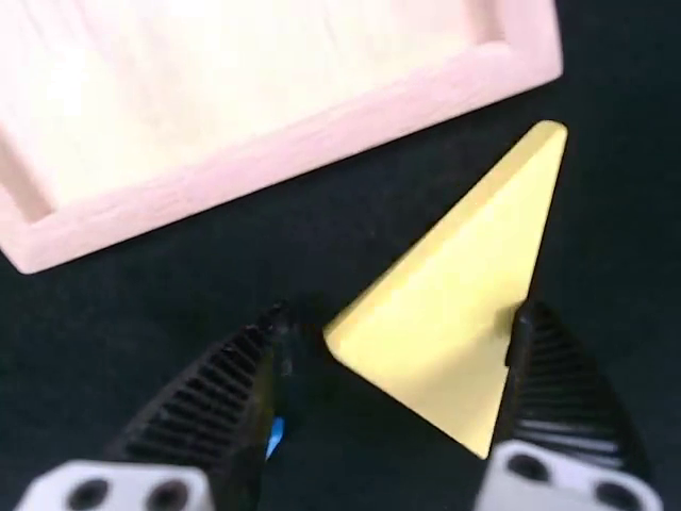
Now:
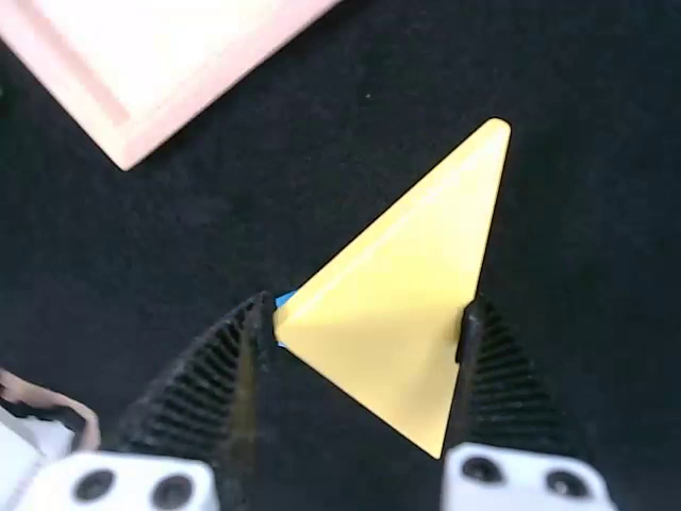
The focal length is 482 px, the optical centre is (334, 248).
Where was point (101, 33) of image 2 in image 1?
[37, 104]
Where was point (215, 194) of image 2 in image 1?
[151, 319]
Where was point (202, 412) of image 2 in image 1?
on the gripper
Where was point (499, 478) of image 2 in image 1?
on the gripper
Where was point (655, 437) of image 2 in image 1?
out of view
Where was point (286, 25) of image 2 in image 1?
[300, 153]
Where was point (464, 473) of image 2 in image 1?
on the gripper
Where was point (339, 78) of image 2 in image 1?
[347, 221]
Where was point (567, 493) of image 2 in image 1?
on the gripper
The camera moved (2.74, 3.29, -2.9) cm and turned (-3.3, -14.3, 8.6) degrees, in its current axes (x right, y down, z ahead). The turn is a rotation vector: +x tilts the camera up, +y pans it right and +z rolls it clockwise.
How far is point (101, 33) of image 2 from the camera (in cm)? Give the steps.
Match in image 1: (37, 104)
Lens distortion: small
Corrected for the turn = (37, 104) rotated by (3.3, 14.3, -8.6) degrees = (163, 125)
Shift in y = 125 − 33 = 92 px
Pixels from centre = 125 − 248 = -123 px
Depth = (focal length × move down − pixels from centre × move ahead) ÷ shift = (482 × 3.29 − (-123) × (-2.9)) ÷ 92 = (1585.78 − 356.7) ÷ 92 = 1229.08 ÷ 92 = 13.4 cm
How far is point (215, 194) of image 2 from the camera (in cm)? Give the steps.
Match in image 1: (151, 319)
Lens distortion: small
Corrected for the turn = (151, 319) rotated by (3.3, 14.3, -8.6) degrees = (289, 304)
Shift in y = 304 − 194 = 110 px
Pixels from centre = 304 − 248 = 56 px
Depth = (focal length × move down − pixels from centre × move ahead) ÷ shift = (482 × 3.29 − 56 × (-2.9)) ÷ 110 = (1585.78 − (-162.4)) ÷ 110 = 1748.18 ÷ 110 = 15.9 cm
